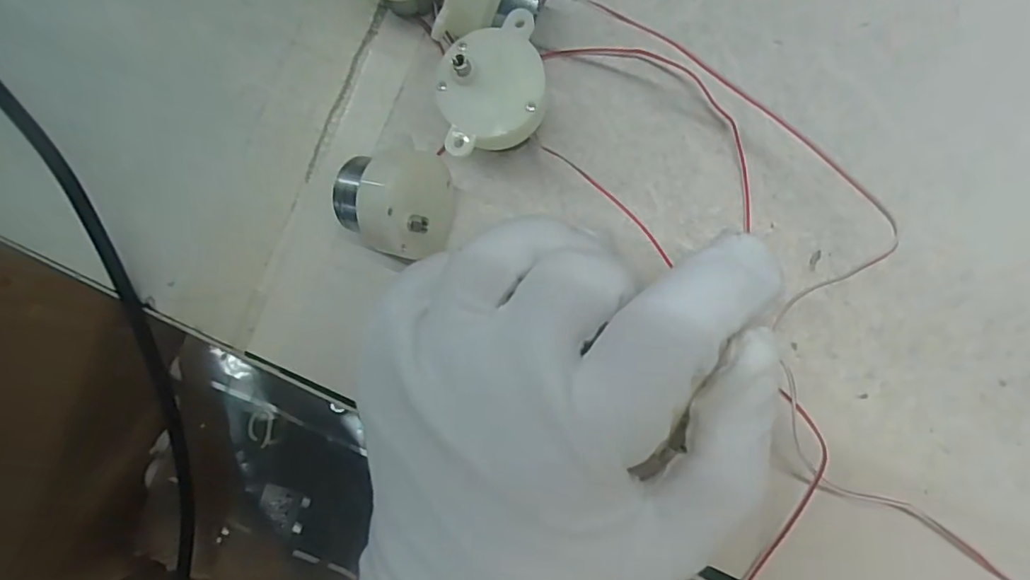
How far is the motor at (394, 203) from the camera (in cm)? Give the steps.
Opposite edges: (332, 203), (455, 203)
Actual span ≈ 3.7 cm
Apparent span = 455 − 332 = 123 px
Focal length ≈ 560 px
Distance from the camera = focal length × actual span ÷ apparent span = 560 × 3.7 ÷ 123 = 16.8 cm
